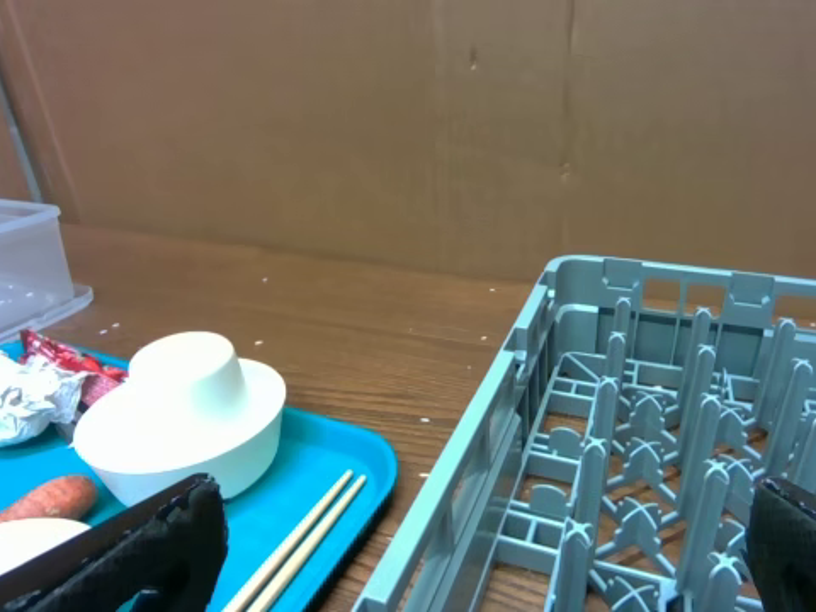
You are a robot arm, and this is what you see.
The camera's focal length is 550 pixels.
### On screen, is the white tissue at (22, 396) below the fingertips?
No.

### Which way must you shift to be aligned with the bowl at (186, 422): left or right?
Left.

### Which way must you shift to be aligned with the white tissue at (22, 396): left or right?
Left.

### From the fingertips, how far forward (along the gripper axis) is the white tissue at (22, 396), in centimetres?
About 23.6 centimetres.

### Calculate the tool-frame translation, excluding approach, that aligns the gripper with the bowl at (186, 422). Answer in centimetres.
17.5 centimetres left, 12.4 centimetres down.

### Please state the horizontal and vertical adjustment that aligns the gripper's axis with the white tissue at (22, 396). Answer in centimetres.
31.4 centimetres left, 14.0 centimetres down.

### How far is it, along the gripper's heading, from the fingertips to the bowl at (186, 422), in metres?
About 0.189 metres.

